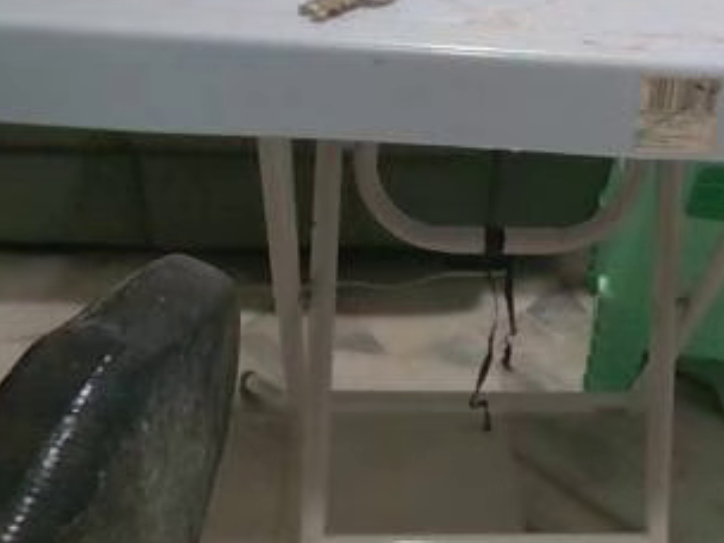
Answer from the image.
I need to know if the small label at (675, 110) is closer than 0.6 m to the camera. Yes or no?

yes

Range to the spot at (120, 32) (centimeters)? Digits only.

37.2

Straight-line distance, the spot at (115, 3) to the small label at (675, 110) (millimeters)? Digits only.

228

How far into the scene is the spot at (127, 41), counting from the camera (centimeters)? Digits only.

37.3

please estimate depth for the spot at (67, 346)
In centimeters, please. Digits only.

7.7

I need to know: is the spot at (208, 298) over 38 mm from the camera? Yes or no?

yes

